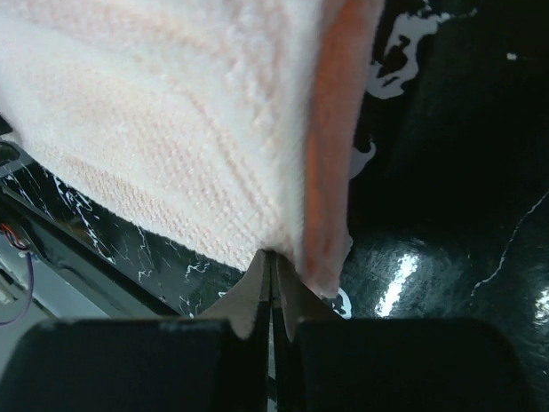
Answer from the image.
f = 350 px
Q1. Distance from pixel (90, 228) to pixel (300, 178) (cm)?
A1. 25.2 centimetres.

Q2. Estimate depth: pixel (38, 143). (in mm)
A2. 210 millimetres.

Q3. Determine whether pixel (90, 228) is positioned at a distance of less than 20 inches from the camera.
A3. Yes.

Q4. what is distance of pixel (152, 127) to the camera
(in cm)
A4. 13.6 centimetres.

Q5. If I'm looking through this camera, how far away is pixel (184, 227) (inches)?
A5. 6.2 inches.

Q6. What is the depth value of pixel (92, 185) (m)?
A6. 0.191 metres.

